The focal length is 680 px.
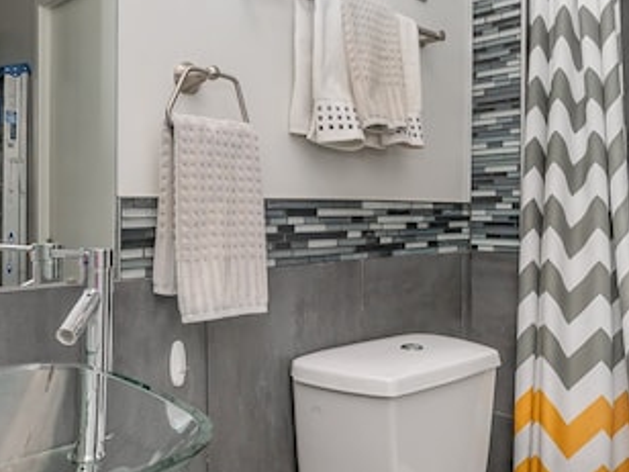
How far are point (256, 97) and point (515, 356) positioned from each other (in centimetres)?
100

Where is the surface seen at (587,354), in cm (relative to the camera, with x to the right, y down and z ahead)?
(65, 28, 165)

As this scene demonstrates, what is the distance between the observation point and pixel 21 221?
1.12m

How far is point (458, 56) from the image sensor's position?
1953 millimetres

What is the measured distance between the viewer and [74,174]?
1.17 metres

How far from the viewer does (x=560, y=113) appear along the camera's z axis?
67.3 inches

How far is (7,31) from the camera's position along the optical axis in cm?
111

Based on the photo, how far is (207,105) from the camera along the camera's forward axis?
131cm

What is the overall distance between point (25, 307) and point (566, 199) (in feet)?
4.17

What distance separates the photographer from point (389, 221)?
173 cm

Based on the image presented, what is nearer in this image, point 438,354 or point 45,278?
point 45,278

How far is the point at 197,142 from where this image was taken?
119cm

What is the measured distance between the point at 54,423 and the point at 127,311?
0.77 ft

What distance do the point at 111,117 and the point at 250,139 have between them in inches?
10.1

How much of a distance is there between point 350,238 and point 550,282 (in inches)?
20.7

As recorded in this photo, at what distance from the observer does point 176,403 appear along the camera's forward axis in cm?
94

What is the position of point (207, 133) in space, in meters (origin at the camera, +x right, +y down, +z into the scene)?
(-0.19, -0.18, 1.21)

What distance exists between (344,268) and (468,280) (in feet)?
1.72

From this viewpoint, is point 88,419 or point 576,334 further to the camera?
point 576,334

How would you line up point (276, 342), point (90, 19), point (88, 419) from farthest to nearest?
point (276, 342), point (90, 19), point (88, 419)

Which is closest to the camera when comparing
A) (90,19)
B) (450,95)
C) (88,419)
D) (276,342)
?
(88,419)

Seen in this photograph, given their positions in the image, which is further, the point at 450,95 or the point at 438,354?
the point at 450,95

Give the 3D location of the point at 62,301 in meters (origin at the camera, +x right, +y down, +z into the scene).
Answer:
(-0.41, 0.11, 1.11)
